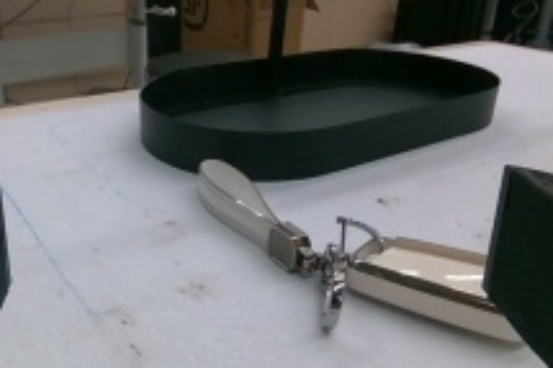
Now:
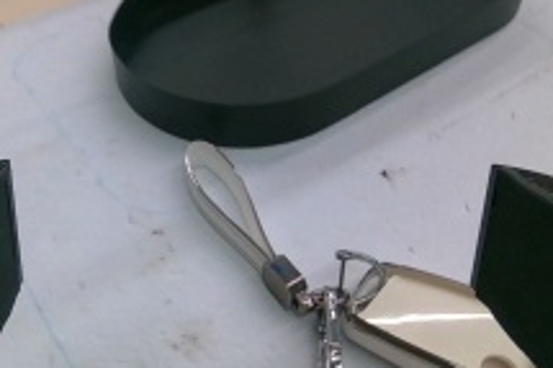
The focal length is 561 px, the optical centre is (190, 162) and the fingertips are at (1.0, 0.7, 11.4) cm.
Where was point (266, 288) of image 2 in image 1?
[271, 258]
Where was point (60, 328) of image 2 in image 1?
[71, 274]
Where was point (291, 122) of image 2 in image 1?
[295, 157]
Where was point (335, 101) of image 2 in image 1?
[334, 153]
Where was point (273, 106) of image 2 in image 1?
[279, 138]
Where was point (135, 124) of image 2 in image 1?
[155, 165]
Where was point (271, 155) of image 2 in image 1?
[276, 186]
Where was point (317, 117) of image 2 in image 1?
[318, 164]
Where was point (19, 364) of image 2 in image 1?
[27, 294]
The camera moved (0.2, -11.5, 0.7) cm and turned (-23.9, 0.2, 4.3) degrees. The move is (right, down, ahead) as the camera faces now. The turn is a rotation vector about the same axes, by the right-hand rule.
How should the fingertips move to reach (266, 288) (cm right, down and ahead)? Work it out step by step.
In image 1: (271, 258)
Lens distortion: small
Corrected for the turn = (271, 258) rotated by (23.9, -0.2, -4.3) degrees = (269, 14)
Disparity in y = 14 - 288 = -274 px
Pixels from centre = 14 - 162 = -148 px
Depth = (focal length * move down - pixels from centre * move ahead) / disparity = (561 * (-11.5) - (-148) * 0.7) / (-274) = (-6451.5 - (-103.6)) / (-274) = -6347.9 / (-274) = 23.2 cm
Right of the camera = (x - centre x) * depth / focal length = (266 - 190) * 23.2 / 561 = 3.1 cm
Down from the camera = (y - centre y) * depth / focal length = (288 - 162) * 23.2 / 561 = 5.2 cm
Offset = (right, down, depth) - fingertips = (3.1, 5.2, 23.2) - (1.0, 0.7, 11.4) = (2.1, 4.5, 11.8) cm
Between the fingers? no
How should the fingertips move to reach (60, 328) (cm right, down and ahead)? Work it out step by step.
In image 1: (71, 274)
Lens distortion: small
Corrected for the turn = (71, 274) rotated by (23.9, -0.2, -4.3) degrees = (69, 46)
Disparity in y = 46 - 328 = -282 px
Pixels from centre = 46 - 162 = -116 px
Depth = (focal length * move down - pixels from centre * move ahead) / disparity = (561 * (-11.5) - (-116) * 0.7) / (-282) = (-6451.5 - (-81.2)) / (-282) = -6370.3 / (-282) = 22.6 cm
Right of the camera = (x - centre x) * depth / focal length = (60 - 190) * 22.6 / 561 = -5.2 cm
Down from the camera = (y - centre y) * depth / focal length = (328 - 162) * 22.6 / 561 = 6.7 cm
Offset = (right, down, depth) - fingertips = (-5.2, 6.7, 22.6) - (1.0, 0.7, 11.4) = (-6.2, 6.0, 11.2) cm
Between the fingers? no
